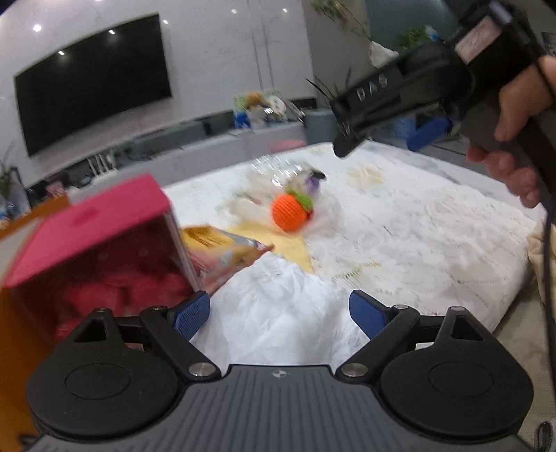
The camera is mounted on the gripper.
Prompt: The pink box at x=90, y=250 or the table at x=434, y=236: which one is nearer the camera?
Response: The pink box is closer.

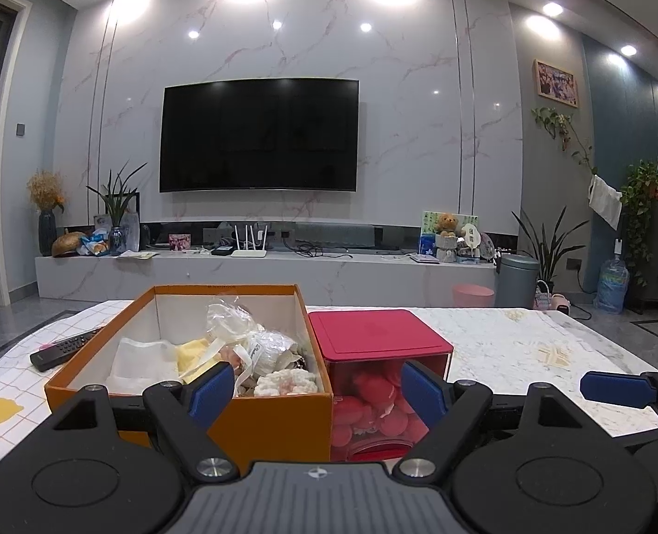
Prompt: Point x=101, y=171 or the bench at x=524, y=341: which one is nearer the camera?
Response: The bench at x=524, y=341 is closer.

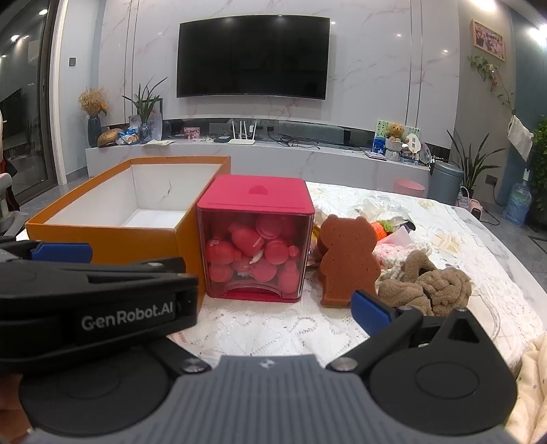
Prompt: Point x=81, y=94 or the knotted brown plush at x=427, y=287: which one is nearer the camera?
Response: The knotted brown plush at x=427, y=287 is closer.

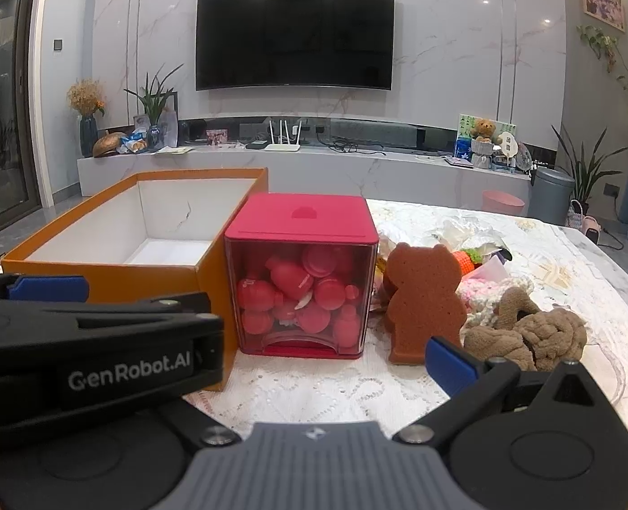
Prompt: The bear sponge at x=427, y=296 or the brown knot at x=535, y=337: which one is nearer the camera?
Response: The brown knot is closer.

